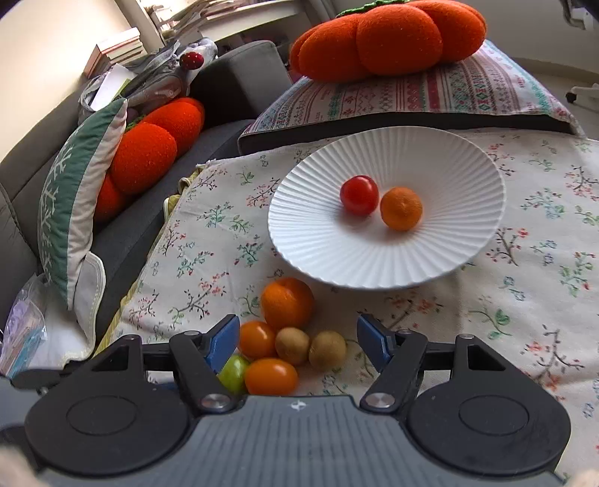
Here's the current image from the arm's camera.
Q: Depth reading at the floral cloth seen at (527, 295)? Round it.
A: ~0.15 m
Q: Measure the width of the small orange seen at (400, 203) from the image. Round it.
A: ~0.04 m
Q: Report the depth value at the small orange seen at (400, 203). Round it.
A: ~0.22 m
